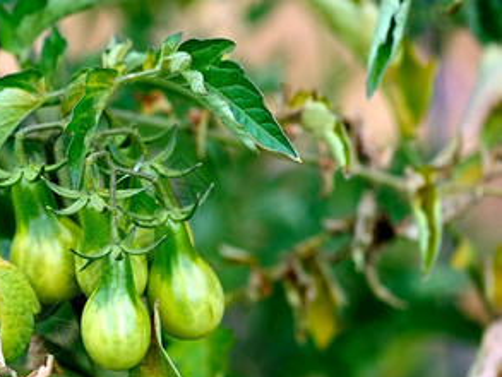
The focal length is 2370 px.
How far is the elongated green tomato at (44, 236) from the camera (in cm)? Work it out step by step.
Edge pixels: (41, 184), (41, 302)
Physical span ≈ 4.6 cm
Apparent span = 302 − 184 = 118 px
Distance = focal length × physical span ÷ apparent span = 2370 × 4.6 ÷ 118 = 92.4 cm
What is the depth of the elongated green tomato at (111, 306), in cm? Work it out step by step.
Edge pixels: (115, 259), (115, 370)
Physical span ≈ 4.2 cm
Apparent span = 370 − 259 = 111 px
Distance = focal length × physical span ÷ apparent span = 2370 × 4.2 ÷ 111 = 89.7 cm
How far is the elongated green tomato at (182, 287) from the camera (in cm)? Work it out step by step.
Edge pixels: (157, 229), (206, 336)
Physical span ≈ 4.5 cm
Apparent span = √((206 − 157)² + (336 − 229)²) = 118 px
Distance = focal length × physical span ÷ apparent span = 2370 × 4.5 ÷ 118 = 90.4 cm
